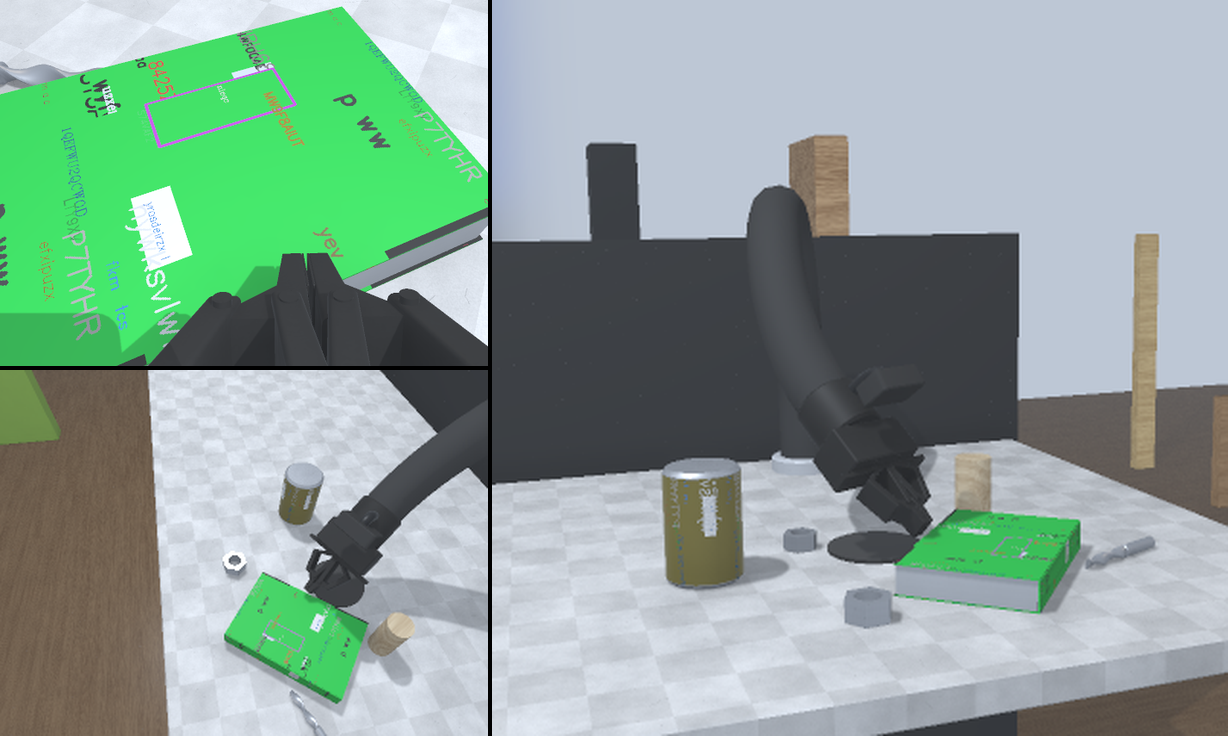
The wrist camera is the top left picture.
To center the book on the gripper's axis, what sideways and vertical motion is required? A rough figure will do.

The alignment correction needed for the book in the gripper frame is 30 millimeters left and 21 millimeters up.

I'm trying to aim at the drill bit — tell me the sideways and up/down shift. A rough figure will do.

Pointing the fingers straight at the drill bit calls for a shift of 135 millimeters left and 59 millimeters up.

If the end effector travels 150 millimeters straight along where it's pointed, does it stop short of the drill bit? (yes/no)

no

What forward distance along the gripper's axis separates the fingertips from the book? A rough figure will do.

Counting only the direction the gripper points, the book is ahead of the jaw tips by 37 millimeters.

